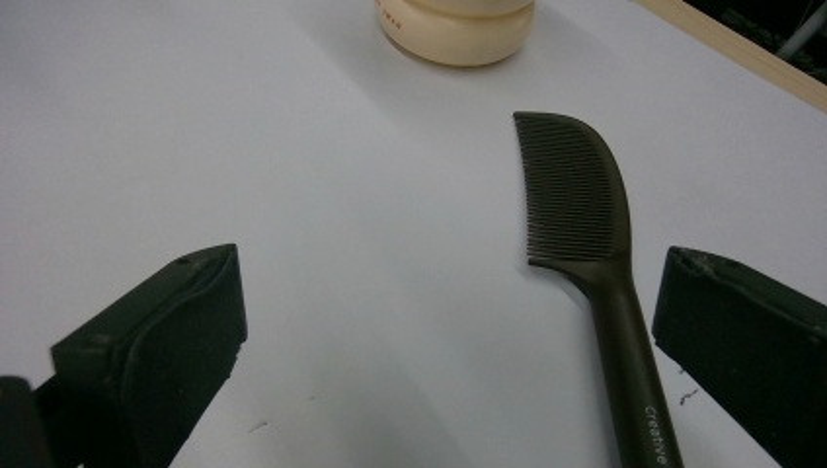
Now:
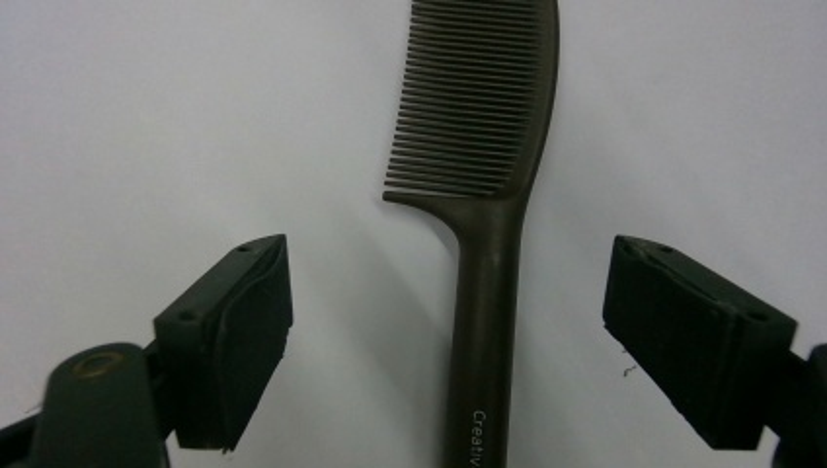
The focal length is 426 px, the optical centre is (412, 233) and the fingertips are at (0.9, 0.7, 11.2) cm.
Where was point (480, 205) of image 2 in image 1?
[599, 263]
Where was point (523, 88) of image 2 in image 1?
[604, 187]
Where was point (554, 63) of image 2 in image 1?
[620, 179]
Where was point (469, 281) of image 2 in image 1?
[605, 317]
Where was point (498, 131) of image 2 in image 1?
[595, 215]
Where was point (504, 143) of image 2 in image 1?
[601, 223]
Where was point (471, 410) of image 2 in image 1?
[641, 406]
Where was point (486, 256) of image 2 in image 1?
[613, 297]
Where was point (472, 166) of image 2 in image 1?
[584, 240]
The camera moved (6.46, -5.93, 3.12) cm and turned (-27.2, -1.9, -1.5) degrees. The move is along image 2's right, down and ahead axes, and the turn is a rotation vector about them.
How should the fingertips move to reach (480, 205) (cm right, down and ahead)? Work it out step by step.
Same point in image 1: (599, 263)
Lens distortion: small
Without the rotation = (599, 263) rotated by (27.2, 1.9, 1.5) degrees = (635, 55)
Shift in x = 635 - 480 = 155 px
Pixels from centre = 635 - 412 = 223 px
Depth = (focal length × move right - pixels from centre × move ahead) / shift = (426 × 6.46 - 223 × 3.12) / 155 = (2751.96 - 695.76) / 155 = 2056.2 / 155 = 13.3 cm
Right of the camera = (x - centre x) × depth / focal length = (480 - 412) × 13.3 / 426 = 2.1 cm
Down from the camera = (y - centre y) × depth / focal length = (205 - 233) × 13.3 / 426 = -0.9 cm
From the fingertips = (right, down, depth) - fingertips = (2.1, -0.9, 13.3) - (0.9, 0.7, 11.2) = (1.2, -1.6, 2.1) cm
Between the fingers? no
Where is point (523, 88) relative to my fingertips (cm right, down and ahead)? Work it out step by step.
Same point in image 1: (604, 187)
Lens distortion: small
Without the rotation = (604, 187) rotated by (27.2, 1.9, 1.5) degrees = (664, -44)
Shift in x = 664 - 523 = 141 px
Pixels from centre = 664 - 412 = 252 px
Depth = (focal length × move right - pixels from centre × move ahead) / shift = (426 × 6.46 - 252 × 3.12) / 141 = (2751.96 - 786.24) / 141 = 1965.72 / 141 = 13.9 cm
Right of the camera = (x - centre x) × depth / focal length = (523 - 412) × 13.9 / 426 = 3.6 cm
Down from the camera = (y - centre y) × depth / focal length = (88 - 233) × 13.9 / 426 = -4.7 cm
From the fingertips = (right, down, depth) - fingertips = (3.6, -4.7, 13.9) - (0.9, 0.7, 11.2) = (2.7, -5.4, 2.7) cm
Between the fingers? no
